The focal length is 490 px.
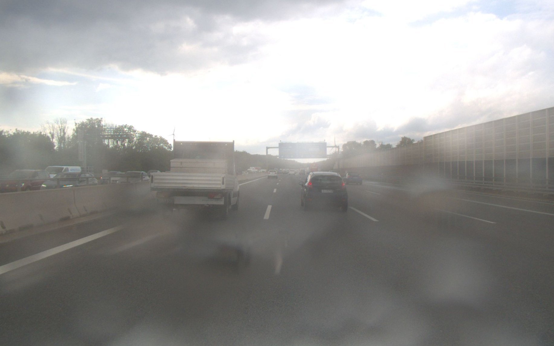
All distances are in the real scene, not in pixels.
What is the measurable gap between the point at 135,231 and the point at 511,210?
52.1 feet

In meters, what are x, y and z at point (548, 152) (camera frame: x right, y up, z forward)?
(17.48, 1.25, 31.24)

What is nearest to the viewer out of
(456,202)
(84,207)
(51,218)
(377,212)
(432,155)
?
(51,218)

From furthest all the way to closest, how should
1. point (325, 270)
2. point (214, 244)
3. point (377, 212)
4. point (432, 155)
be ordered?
point (432, 155) → point (377, 212) → point (214, 244) → point (325, 270)

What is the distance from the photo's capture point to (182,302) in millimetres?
5752

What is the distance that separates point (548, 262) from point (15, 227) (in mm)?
10732

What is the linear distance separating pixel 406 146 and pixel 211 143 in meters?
68.3

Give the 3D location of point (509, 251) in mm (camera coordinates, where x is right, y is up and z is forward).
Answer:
(4621, -1490, 9654)

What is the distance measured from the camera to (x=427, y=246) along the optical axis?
10157 mm

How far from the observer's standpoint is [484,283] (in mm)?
6779

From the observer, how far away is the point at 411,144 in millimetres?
75008

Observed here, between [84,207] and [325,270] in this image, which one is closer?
[325,270]

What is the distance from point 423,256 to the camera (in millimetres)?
9066

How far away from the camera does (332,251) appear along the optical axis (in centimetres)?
946

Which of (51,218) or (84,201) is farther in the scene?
(84,201)

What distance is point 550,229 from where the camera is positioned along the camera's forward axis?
13.8 meters

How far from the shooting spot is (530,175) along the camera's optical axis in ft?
110

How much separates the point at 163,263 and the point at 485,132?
127ft

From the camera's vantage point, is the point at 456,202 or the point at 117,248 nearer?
the point at 117,248

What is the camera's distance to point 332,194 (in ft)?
55.0

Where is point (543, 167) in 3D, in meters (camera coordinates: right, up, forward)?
(17.61, 0.33, 32.04)

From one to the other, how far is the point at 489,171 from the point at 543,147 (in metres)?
8.79

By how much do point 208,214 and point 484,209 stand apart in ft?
43.3
